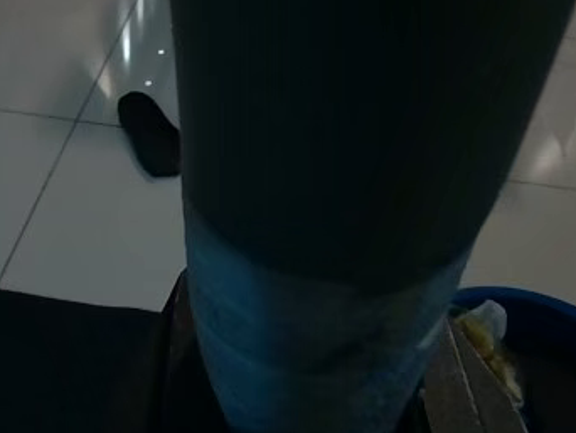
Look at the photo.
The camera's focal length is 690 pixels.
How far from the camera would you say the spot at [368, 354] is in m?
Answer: 0.061 m
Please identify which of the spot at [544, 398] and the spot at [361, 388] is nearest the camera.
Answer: the spot at [361, 388]
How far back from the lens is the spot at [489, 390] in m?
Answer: 0.076 m
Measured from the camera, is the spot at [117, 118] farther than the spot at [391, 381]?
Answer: yes
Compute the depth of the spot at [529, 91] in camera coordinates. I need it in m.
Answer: 0.062 m
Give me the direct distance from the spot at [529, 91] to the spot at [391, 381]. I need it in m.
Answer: 0.029 m
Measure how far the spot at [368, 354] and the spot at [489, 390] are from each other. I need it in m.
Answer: 0.022 m
